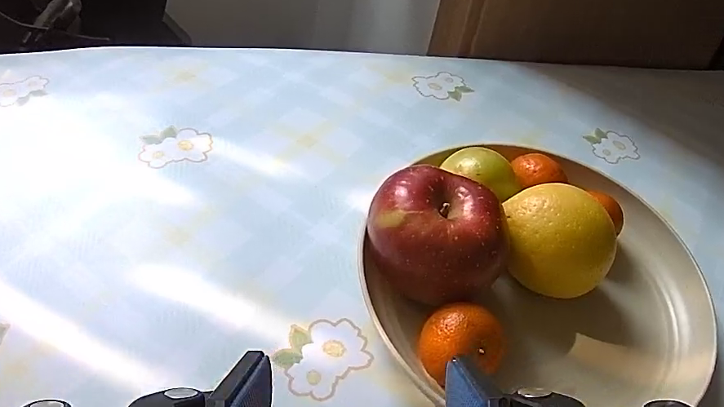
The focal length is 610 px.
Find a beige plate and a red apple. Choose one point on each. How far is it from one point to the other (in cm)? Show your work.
Beige plate: at (636, 341), depth ≈ 30.2 cm
Red apple: at (437, 231), depth ≈ 26.2 cm
Difference in the image plane ≈ 13.1 cm
Depth difference = 30.2 - 26.2 = 4.0 cm
Distance = √(difference in the image plane² + depth difference²) = √(13.1² + 4.0²) = 13.7 cm
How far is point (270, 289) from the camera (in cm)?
30.1
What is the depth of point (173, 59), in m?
0.432
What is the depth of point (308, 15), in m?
1.133
